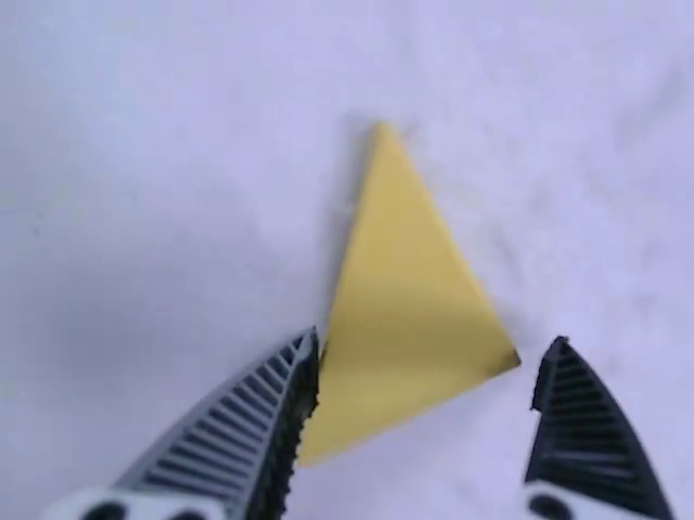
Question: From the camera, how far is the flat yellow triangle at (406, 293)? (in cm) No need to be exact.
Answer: 12 centimetres

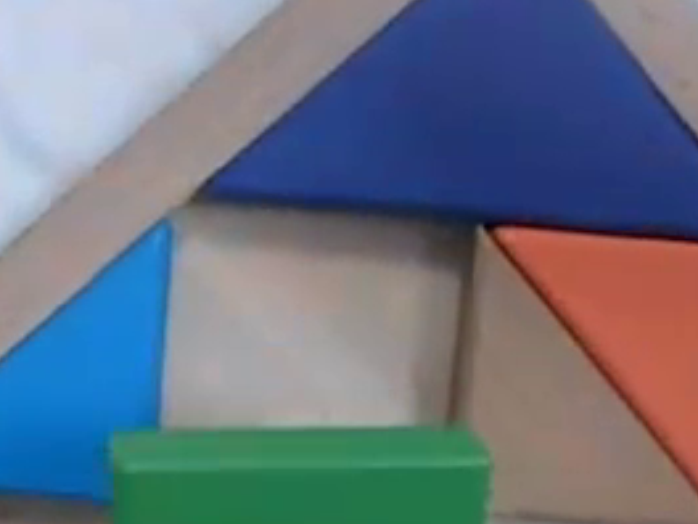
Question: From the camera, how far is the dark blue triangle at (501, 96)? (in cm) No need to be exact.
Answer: 14 centimetres

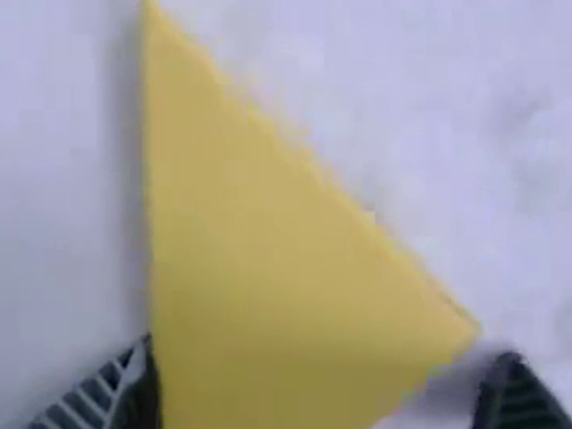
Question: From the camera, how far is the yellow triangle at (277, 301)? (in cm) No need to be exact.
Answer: 11 centimetres

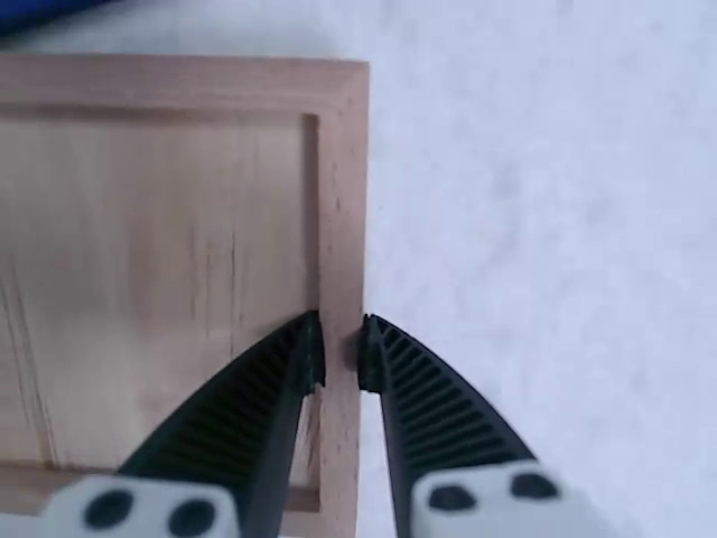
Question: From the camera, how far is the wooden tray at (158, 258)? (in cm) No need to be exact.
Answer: 14 centimetres

